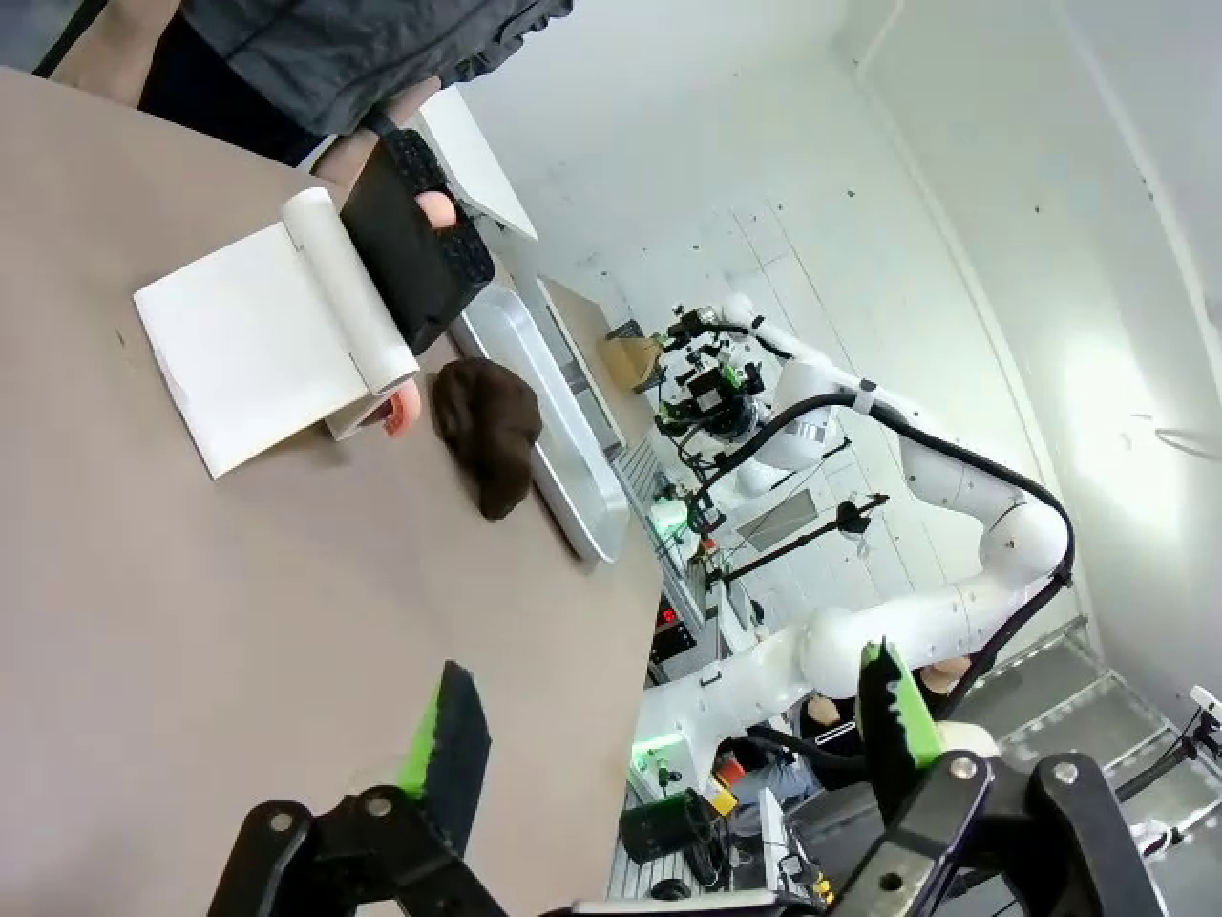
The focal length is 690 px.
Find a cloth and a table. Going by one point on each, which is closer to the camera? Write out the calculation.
Cloth: pixel (487, 432), depth ≈ 54.7 cm
Table: pixel (193, 612), depth ≈ 23.4 cm
Compare the depths: 23.4 < 54.7
Closer: table
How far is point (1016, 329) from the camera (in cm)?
315.4
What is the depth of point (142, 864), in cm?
15.8
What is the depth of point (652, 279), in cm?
389.2
